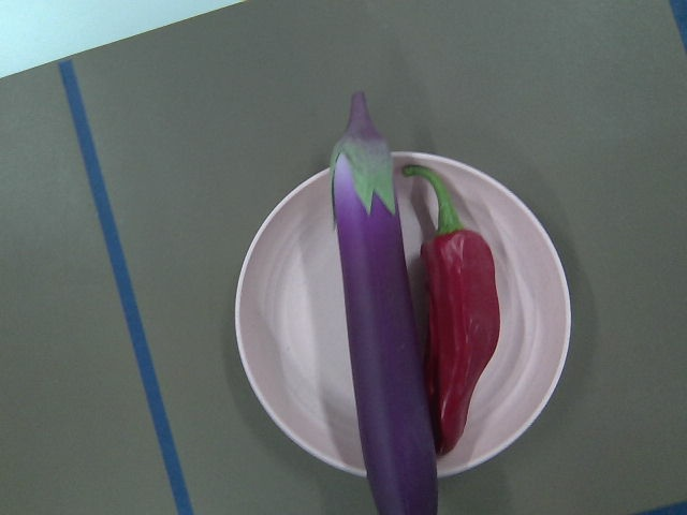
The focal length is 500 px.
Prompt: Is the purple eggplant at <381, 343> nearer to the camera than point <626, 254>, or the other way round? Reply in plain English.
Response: Measured from the camera, the closer of point <626, 254> and the purple eggplant at <381, 343> is the purple eggplant at <381, 343>.

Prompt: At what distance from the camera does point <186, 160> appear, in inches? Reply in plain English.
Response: Relative to the camera, point <186, 160> sits at a depth of 13.5 inches.

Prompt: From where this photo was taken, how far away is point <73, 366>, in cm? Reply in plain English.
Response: The estimated depth of point <73, 366> from the camera is 34.4 centimetres.

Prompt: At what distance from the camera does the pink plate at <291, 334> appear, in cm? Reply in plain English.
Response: The depth of the pink plate at <291, 334> is 32.9 centimetres.

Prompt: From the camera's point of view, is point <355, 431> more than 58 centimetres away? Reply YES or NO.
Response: NO

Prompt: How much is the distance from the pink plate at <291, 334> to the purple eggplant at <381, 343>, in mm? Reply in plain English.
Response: The pink plate at <291, 334> and the purple eggplant at <381, 343> are 79 millimetres apart.

